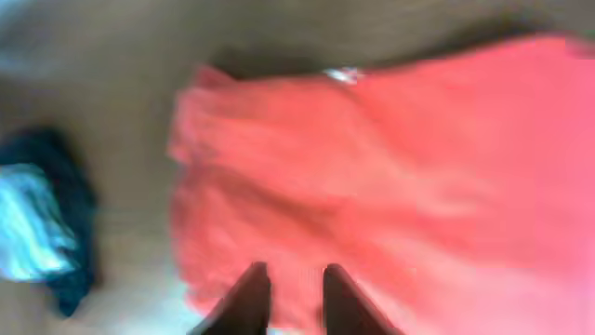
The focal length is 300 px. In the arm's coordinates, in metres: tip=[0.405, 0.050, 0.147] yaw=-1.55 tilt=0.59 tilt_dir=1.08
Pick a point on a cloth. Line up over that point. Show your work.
Cloth: at (407, 175)
Spot straight below the gripper: (398, 186)
Offset right in the picture ≈ 0.006 m
Offset up in the picture ≈ 0.009 m
Picture right, in the arm's axes = (cos(yaw), sin(yaw)) = (cos(-1.55), sin(-1.55)) = (0.021, -1.000)
Picture up, in the arm's axes = (-sin(yaw), cos(yaw)) = (1.000, 0.021)
Move = offset right * picture right + offset up * picture up = 0.006 * (0.021, -1.000) + 0.009 * (1.000, 0.021) = (0.009, -0.006) m
Target = tip + move = (0.405, 0.050) + (0.009, -0.006) = (0.414, 0.044) m
Length of the move = sqrt(0.009^2 + (-0.006)^2) = 0.011 m
Lined up before the move (within 0.02 m)? 0.011 < 0.02, so yes
